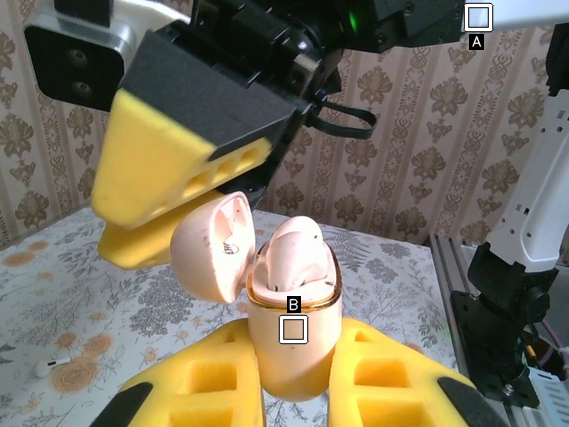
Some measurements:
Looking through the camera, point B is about 7 centimeters away.
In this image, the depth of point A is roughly 23 centimeters.
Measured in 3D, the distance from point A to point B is 26 centimeters.
